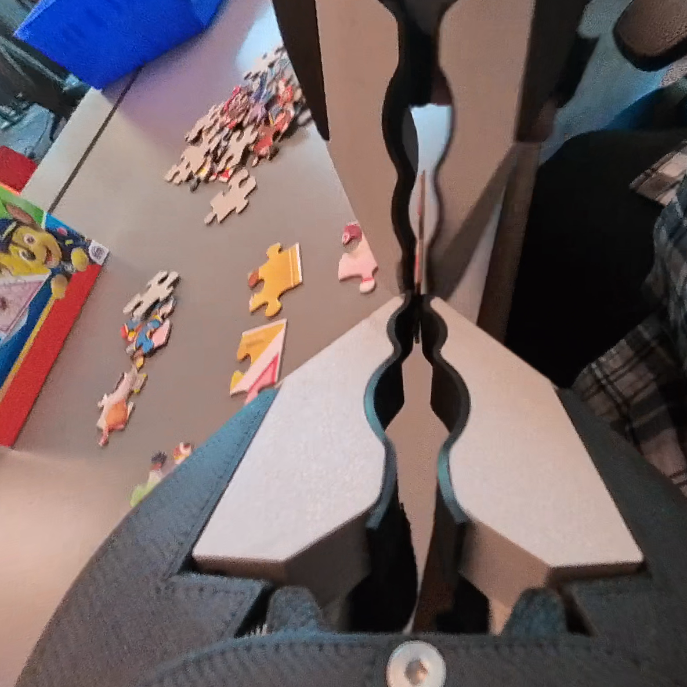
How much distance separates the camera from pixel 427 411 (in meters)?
0.185

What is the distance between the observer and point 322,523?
0.070 metres

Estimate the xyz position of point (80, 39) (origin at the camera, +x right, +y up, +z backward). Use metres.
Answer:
(-0.329, 0.397, -0.688)

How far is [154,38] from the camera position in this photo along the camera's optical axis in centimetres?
64.6

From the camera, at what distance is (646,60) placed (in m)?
0.310

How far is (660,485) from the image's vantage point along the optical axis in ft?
0.217

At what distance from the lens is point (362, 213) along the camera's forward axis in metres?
0.155

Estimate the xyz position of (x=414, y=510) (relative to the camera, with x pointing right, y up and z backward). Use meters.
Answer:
(0.029, -0.062, -0.170)

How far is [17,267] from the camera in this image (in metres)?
0.405

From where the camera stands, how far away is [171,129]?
51.4cm

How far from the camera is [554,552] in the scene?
0.198 ft

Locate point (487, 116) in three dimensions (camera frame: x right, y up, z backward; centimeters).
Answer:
(4.3, 6.5, -13.0)
